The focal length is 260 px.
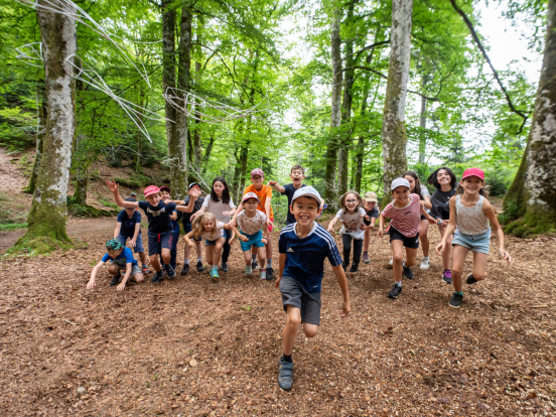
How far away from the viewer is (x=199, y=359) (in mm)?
3002

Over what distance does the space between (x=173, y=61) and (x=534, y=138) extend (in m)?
10.2

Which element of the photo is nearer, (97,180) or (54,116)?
(54,116)

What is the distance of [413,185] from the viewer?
4.77 meters

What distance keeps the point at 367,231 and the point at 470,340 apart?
2.80 m

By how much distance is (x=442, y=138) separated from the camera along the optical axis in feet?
30.9

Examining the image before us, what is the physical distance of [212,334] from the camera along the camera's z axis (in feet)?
11.3

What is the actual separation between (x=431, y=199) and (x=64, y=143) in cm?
874

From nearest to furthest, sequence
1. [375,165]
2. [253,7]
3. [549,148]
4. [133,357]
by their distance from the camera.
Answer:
[133,357], [549,148], [253,7], [375,165]

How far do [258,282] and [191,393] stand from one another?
8.78ft

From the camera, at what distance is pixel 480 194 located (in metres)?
3.61

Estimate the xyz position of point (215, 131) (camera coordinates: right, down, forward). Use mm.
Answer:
(-3485, -4335, 14599)

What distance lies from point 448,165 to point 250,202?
514 inches

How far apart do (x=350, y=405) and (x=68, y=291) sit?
468 centimetres

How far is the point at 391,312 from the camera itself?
12.3 feet

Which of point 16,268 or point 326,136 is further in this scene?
point 326,136

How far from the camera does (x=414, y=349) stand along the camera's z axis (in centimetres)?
296

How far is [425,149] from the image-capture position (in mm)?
11796

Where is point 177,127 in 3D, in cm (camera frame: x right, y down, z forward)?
(-349, -286, 920)

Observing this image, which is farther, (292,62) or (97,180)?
(97,180)

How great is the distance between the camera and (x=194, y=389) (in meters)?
2.58

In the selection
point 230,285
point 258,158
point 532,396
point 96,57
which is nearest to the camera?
point 532,396

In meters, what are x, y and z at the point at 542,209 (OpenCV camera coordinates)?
(6.67, 0.01, 6.16)
